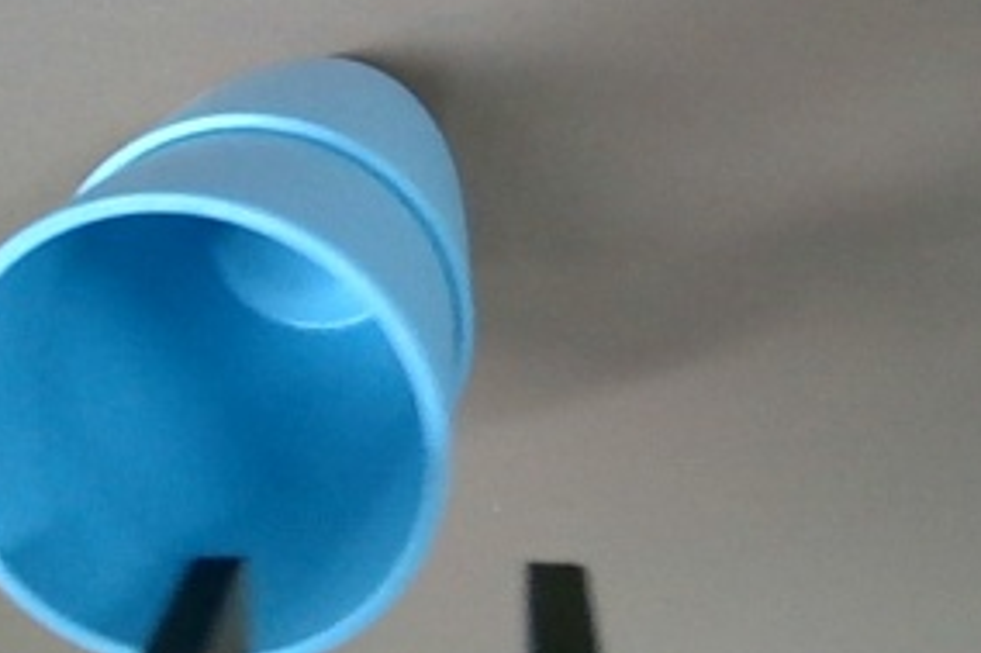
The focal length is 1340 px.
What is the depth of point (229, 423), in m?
0.276
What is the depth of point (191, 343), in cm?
29.0
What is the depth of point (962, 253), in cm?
34.4
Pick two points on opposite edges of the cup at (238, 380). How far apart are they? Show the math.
Real span ~ 7.5 cm
Edge pixels: (83, 188), (404, 586)
Span in pixels = sqrt((404 - 83)**2 + (586 - 188)**2) = 511 px
